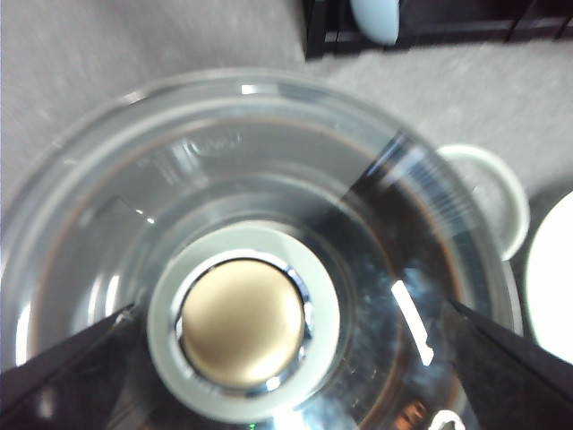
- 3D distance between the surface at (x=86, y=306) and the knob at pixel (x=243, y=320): 0.139 m.
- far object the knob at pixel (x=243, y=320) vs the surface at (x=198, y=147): The surface at (x=198, y=147).
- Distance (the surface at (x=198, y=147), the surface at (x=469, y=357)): 0.173 m.
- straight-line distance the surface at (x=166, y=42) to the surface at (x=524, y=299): 0.375 m.
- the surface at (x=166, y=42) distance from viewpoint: 0.364 m.
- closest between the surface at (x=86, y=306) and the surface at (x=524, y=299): The surface at (x=86, y=306).
